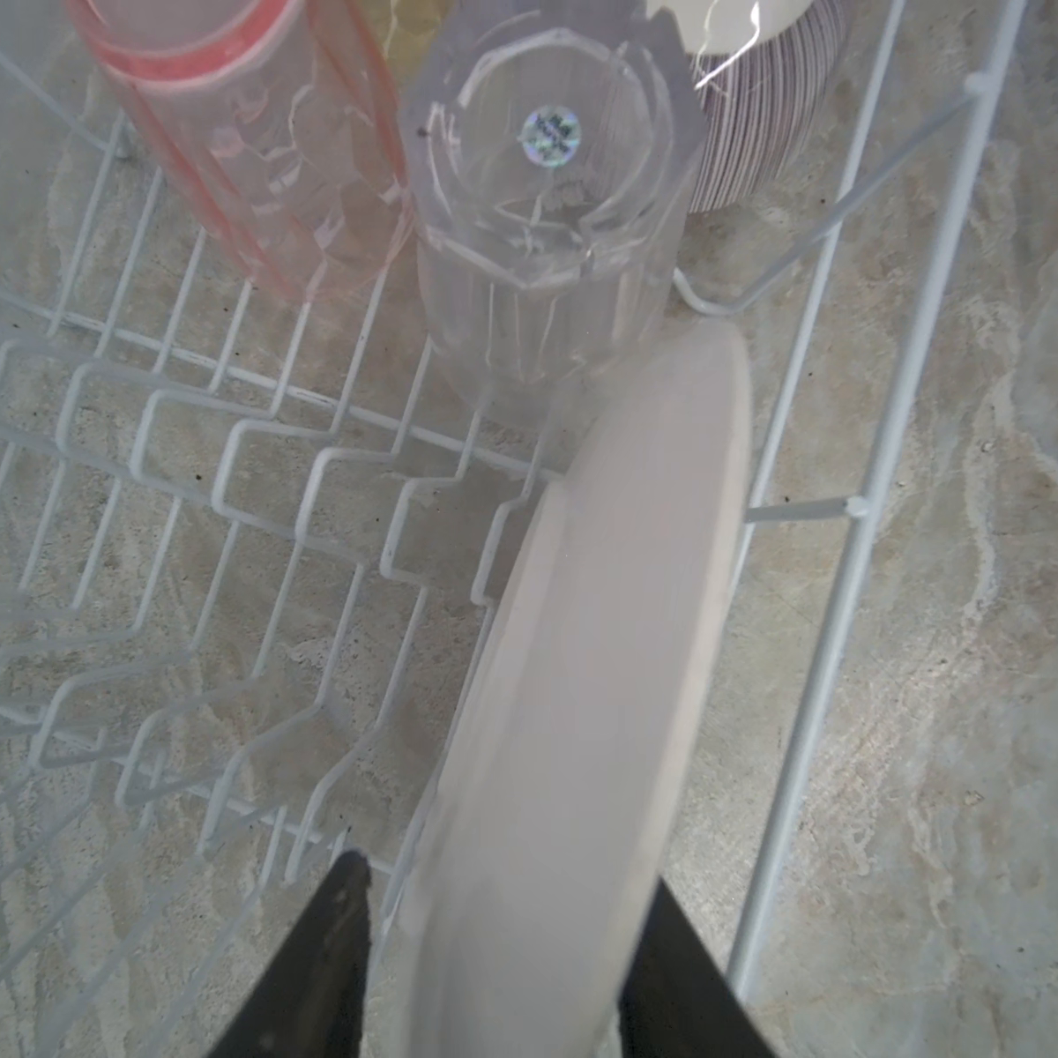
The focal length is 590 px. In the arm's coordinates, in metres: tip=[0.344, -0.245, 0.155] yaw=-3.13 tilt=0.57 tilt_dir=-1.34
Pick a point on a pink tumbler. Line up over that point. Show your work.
Pink tumbler: at (257, 90)
Going straight down, the gripper lands at: (524, 715)
Offset right in the picture: about -0.059 m
Offset up in the picture: about 0.161 m
Picture right, in the arm's axes = (cos(yaw), sin(yaw)) = (cos(-3.13), sin(-3.13)) = (-1.000, -0.012)
Picture up, in the arm's axes = (-sin(yaw), cos(yaw)) = (0.012, -1.000)
Move = offset right * picture right + offset up * picture up = -0.059 * (-1.000, -0.012) + 0.161 * (0.012, -1.000) = (0.061, -0.160) m
Target = tip + move = (0.344, -0.245) + (0.061, -0.160) = (0.405, -0.405) m
Length of the move = sqrt(0.061^2 + (-0.160)^2) = 0.171 m
Lined up to begin with (within 0.02 m)? 0.171 >= 0.02, so no
